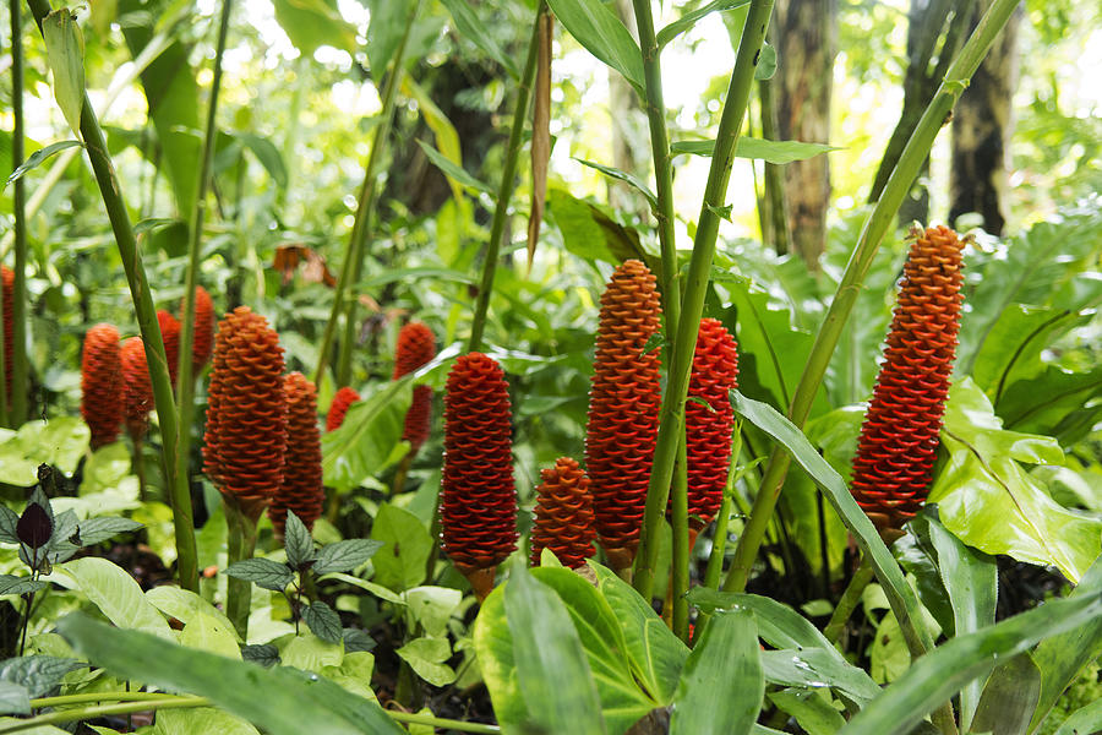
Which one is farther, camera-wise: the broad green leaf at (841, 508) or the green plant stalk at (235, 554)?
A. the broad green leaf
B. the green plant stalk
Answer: B
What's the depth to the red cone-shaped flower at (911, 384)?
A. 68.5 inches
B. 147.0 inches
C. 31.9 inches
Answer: C
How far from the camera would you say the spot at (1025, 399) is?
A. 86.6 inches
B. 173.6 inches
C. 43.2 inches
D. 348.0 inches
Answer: C
